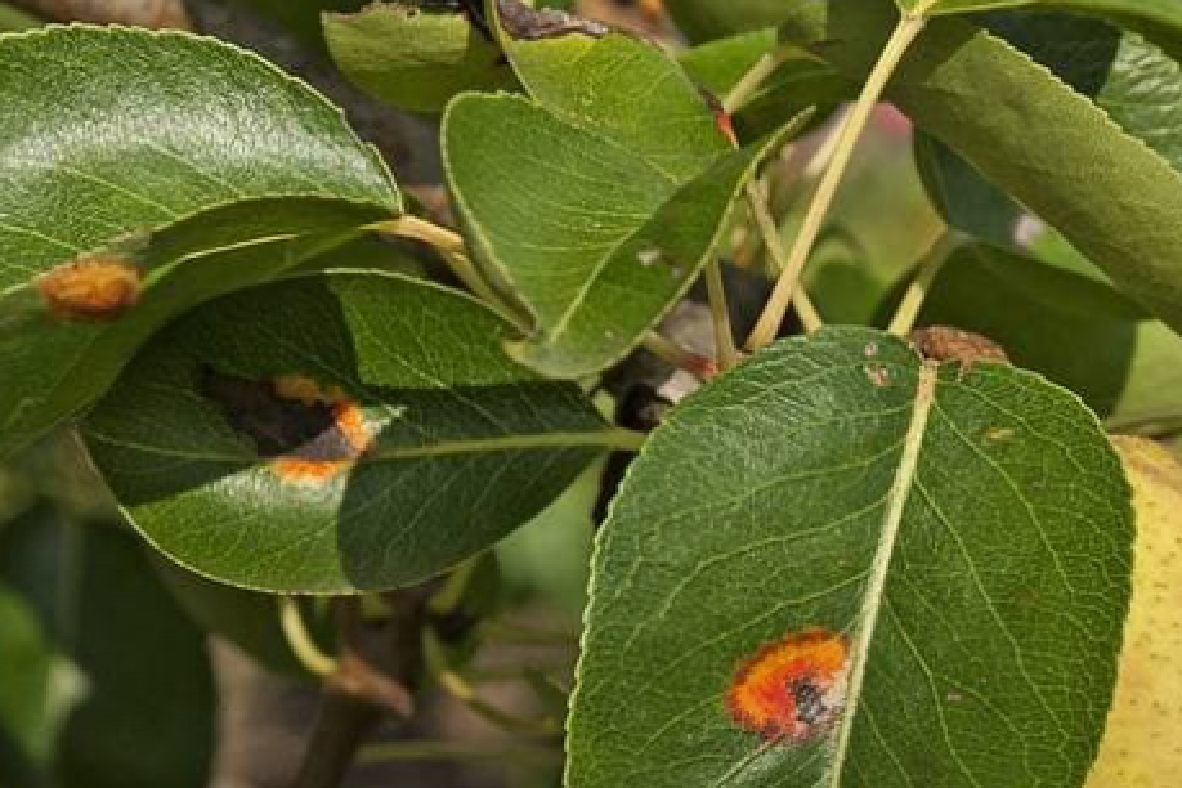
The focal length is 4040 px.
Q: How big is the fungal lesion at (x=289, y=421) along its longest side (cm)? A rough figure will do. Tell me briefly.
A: Maybe 2 cm.
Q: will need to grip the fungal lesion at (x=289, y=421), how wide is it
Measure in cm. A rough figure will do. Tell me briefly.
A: Roughly 1 cm.
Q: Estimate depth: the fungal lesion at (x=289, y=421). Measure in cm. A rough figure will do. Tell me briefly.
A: It's 41 cm away.
